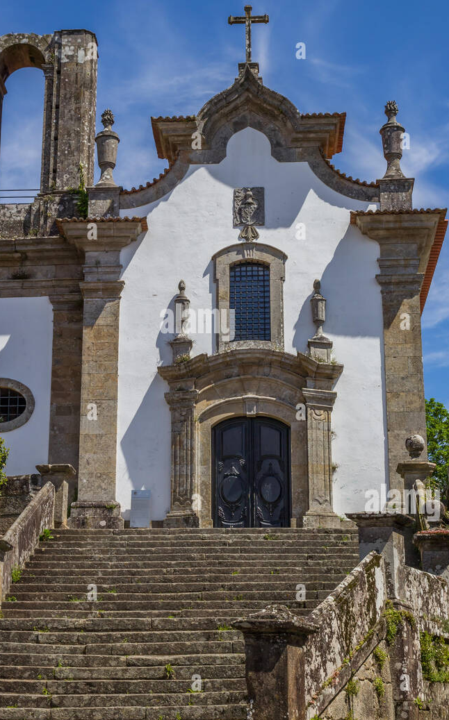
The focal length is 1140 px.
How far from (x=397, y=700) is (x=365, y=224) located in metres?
10.4

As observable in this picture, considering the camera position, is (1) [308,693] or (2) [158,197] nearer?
(1) [308,693]

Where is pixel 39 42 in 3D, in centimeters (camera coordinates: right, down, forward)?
(-383, -658, 2342)

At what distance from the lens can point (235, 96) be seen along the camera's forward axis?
69.8ft

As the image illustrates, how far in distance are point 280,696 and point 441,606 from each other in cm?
482

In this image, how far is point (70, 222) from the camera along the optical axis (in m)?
20.6

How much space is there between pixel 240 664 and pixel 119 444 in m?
8.58

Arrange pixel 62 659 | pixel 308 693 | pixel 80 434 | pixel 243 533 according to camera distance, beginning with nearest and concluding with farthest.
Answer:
pixel 308 693 → pixel 62 659 → pixel 243 533 → pixel 80 434

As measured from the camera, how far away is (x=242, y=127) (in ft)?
69.9

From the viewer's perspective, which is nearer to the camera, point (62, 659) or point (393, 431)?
point (62, 659)

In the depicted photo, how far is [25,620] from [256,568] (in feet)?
10.5

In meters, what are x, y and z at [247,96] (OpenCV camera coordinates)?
(0.44, -4.93, 21.31)

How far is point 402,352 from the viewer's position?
19.5m

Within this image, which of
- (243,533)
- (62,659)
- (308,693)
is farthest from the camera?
(243,533)

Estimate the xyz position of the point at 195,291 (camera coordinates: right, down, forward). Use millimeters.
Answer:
(-516, -1217, 20316)

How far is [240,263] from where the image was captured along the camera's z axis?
2043cm

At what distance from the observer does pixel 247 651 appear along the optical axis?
919 centimetres

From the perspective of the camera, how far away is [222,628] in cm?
1237

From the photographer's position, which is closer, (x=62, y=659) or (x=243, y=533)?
(x=62, y=659)

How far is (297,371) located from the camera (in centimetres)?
1944

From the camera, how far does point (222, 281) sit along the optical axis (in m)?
20.3

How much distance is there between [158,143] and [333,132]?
12.3 ft

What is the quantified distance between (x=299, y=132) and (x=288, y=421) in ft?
18.0
